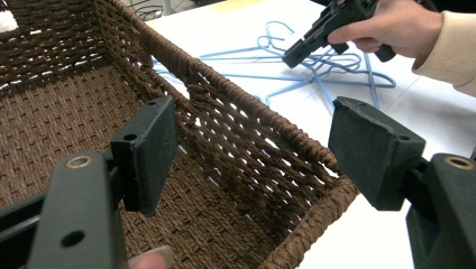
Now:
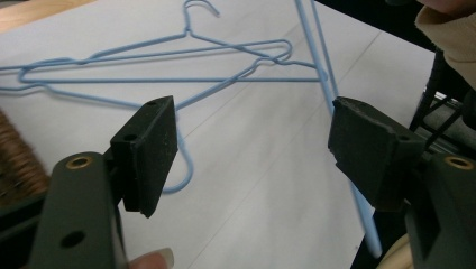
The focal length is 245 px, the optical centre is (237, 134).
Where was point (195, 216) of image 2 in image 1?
hidden
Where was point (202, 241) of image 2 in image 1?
hidden
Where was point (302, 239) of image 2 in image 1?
hidden
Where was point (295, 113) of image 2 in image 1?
hidden
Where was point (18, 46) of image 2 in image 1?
hidden
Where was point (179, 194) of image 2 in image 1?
hidden
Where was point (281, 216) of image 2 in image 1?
hidden
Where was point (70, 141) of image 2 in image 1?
hidden
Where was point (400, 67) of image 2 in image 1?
hidden
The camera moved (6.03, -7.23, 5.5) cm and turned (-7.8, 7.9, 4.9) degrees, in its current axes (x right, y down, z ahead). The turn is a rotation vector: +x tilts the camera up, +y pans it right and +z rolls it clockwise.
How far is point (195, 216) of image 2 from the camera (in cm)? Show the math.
In image 1: hidden, so can't triangulate
Estimated depth: about 22.0 cm
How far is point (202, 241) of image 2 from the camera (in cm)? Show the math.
In image 1: hidden, so can't triangulate
Estimated depth: about 20.9 cm
